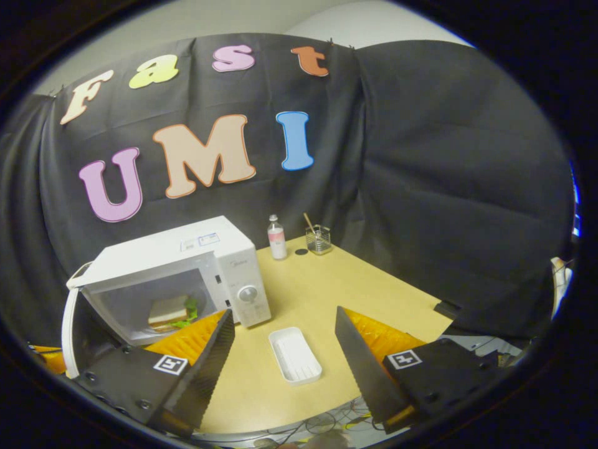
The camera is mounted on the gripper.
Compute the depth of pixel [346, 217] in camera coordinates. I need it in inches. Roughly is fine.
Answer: Roughly 43 in
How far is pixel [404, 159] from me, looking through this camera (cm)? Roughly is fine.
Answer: Roughly 81 cm
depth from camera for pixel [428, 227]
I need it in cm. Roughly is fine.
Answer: Roughly 80 cm
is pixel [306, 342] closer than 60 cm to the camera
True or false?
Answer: True
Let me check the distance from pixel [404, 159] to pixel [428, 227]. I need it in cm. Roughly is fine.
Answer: Roughly 38 cm
